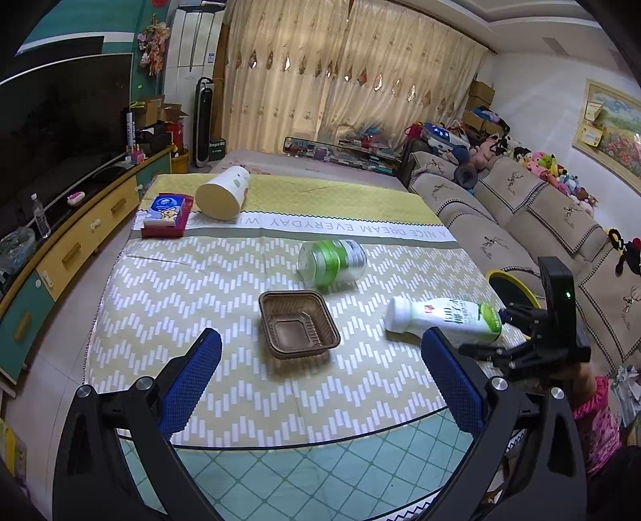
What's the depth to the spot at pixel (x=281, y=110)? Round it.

Maybe 93 in.

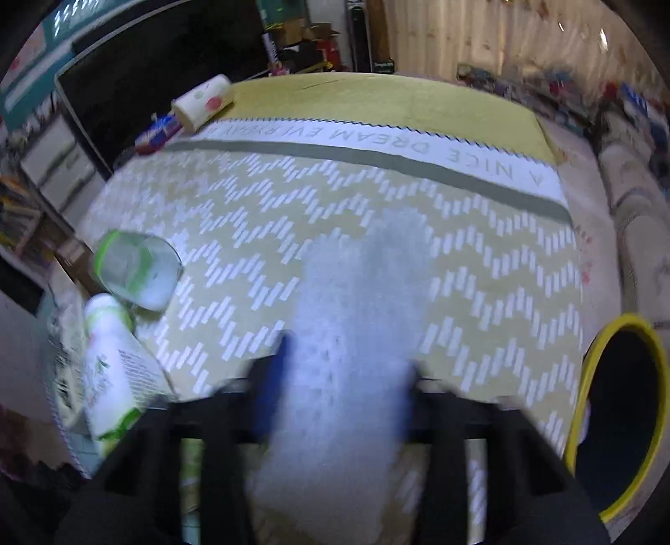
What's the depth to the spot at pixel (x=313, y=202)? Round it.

Maybe 7 in.

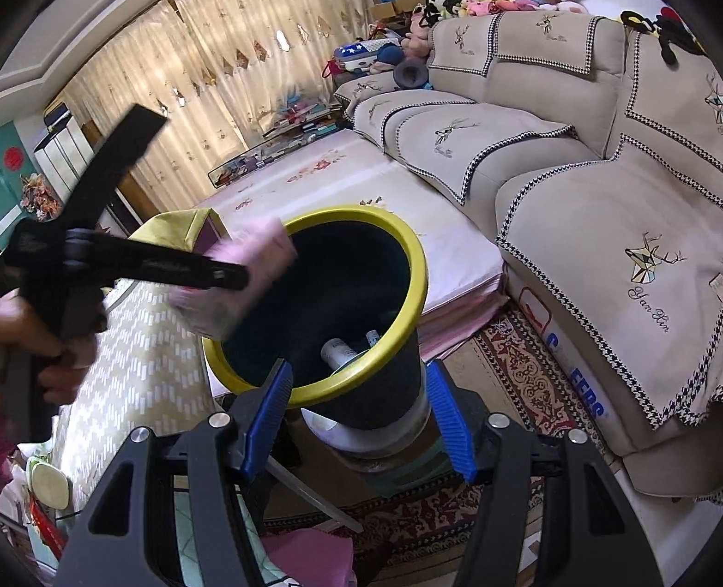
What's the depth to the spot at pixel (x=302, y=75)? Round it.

Maybe 80 in.

